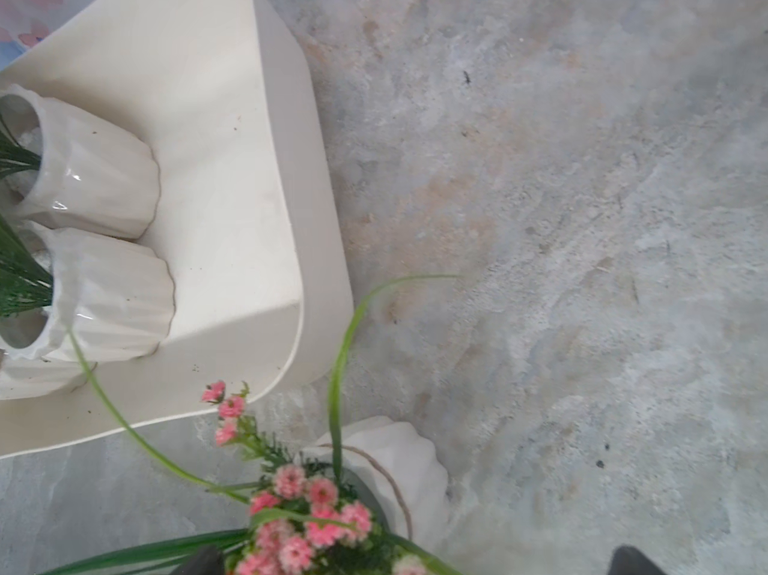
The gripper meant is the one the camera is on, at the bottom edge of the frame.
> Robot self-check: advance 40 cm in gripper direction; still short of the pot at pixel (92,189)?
no
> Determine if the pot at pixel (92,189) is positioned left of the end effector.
yes
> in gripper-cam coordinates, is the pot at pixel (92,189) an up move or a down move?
up
